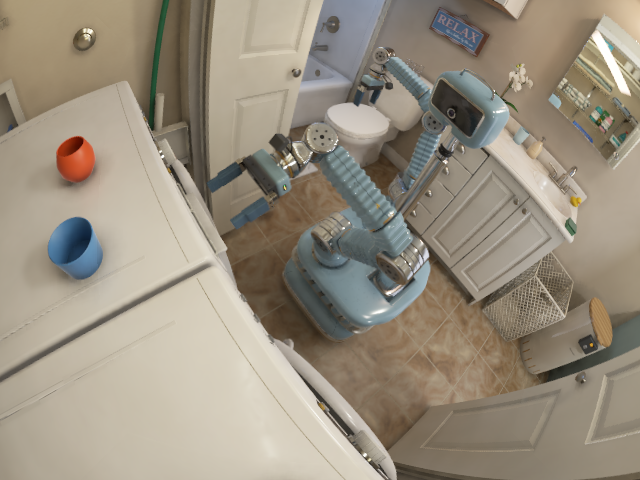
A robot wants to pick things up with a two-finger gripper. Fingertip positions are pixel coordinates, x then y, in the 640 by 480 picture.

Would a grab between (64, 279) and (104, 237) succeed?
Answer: Yes

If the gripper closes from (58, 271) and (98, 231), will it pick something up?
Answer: Yes

